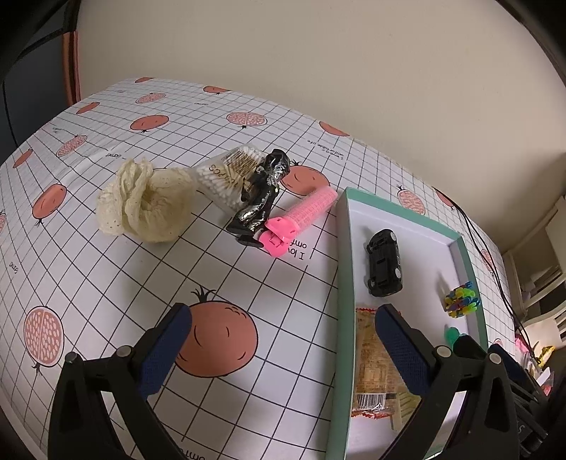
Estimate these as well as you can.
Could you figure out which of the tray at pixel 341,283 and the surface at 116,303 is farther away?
The tray at pixel 341,283, by depth.
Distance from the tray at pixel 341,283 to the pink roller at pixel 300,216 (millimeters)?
Straight line: 72 mm.
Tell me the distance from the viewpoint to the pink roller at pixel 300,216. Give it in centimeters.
19.9 cm.
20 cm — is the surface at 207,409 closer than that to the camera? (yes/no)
Yes.
